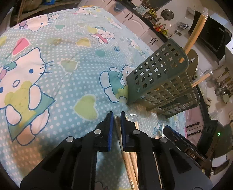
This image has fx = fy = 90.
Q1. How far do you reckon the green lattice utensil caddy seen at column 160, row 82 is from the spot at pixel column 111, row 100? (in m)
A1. 0.074m

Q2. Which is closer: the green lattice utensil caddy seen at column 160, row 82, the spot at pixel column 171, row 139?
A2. Going with the green lattice utensil caddy seen at column 160, row 82.

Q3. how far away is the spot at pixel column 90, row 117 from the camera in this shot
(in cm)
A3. Close to 9.8cm.

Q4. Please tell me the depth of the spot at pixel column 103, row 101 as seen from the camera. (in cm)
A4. Roughly 12.0cm.

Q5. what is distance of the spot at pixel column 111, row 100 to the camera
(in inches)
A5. The spot at pixel column 111, row 100 sits about 5.1in away.

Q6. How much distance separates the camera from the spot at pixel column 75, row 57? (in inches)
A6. Estimated at 4.7in.

